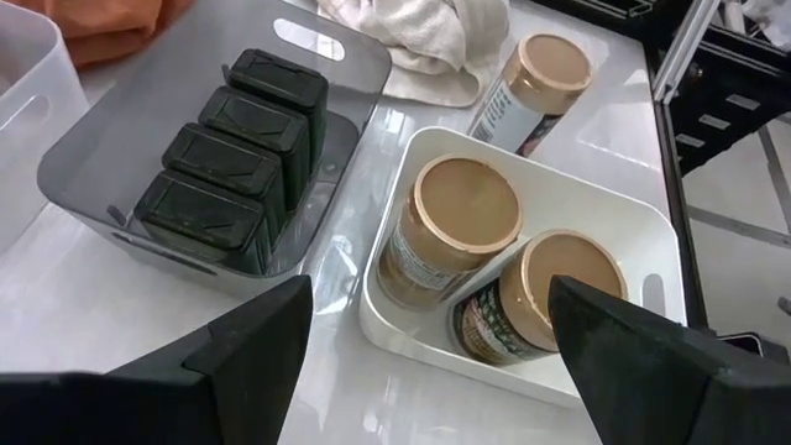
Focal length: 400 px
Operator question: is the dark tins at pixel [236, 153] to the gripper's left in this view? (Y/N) Y
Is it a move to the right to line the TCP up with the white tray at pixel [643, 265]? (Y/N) Y
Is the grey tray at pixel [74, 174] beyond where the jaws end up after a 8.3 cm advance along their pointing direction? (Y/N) Y
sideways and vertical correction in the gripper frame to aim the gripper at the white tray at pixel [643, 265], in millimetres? 165 mm to the right; 68 mm down
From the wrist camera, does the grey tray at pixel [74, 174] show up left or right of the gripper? Left
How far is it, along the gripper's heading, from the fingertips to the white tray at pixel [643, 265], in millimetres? 163 mm
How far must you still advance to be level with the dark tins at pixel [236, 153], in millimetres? 121 mm
